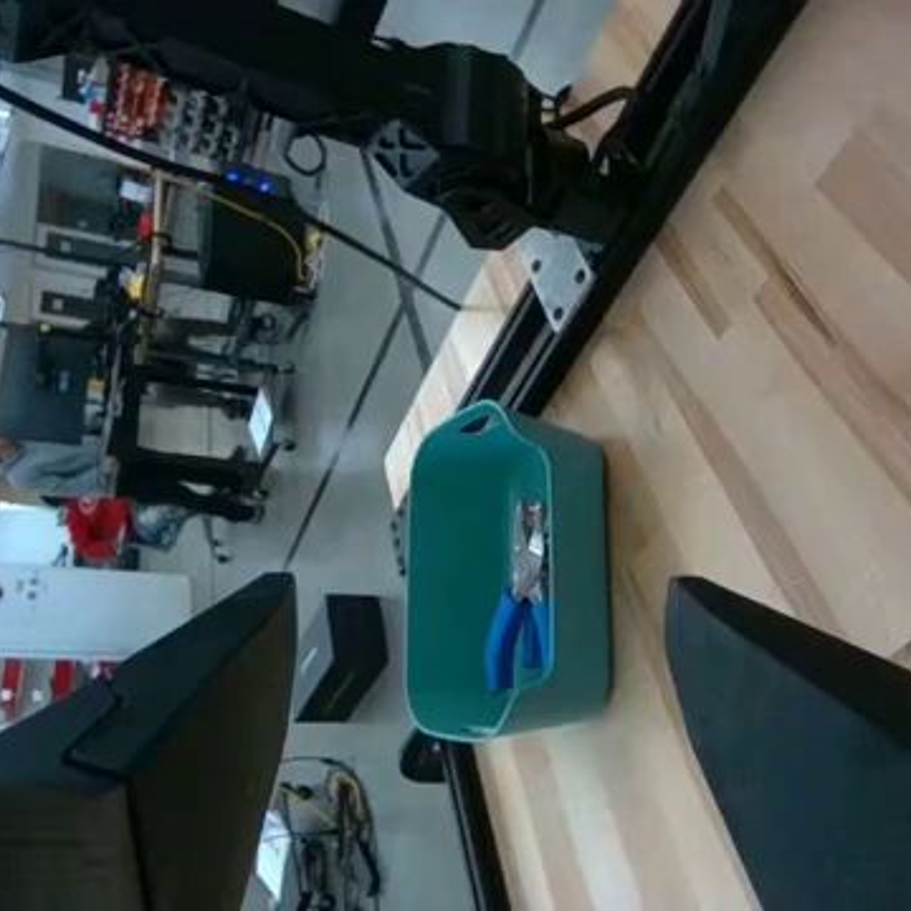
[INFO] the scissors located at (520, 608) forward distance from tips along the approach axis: 0.372 metres
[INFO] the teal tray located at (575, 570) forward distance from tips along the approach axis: 0.343 metres
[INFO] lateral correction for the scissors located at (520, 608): Right
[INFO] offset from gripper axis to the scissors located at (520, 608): 0.062 metres right, 0.215 metres down
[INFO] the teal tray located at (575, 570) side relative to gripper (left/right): Right
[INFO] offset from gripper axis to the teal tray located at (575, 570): 0.089 metres right, 0.172 metres down
